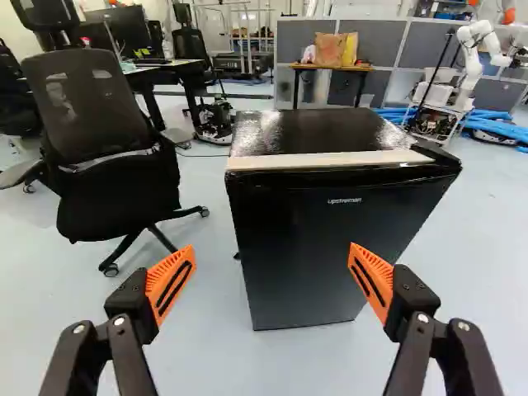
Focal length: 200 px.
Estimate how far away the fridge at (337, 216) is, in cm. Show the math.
Physical size ≈ 44.5 cm
Edges: (234, 222), (431, 212)
Size in pixels = √((431 - 234)² + (222 - 212)²) = 197 px
Depth = focal length × physical size / size in pixels = 200 × 44.5 / 197 = 45.2 cm
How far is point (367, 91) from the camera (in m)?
2.791
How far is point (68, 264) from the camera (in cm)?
111.7
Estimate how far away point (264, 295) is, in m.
0.639
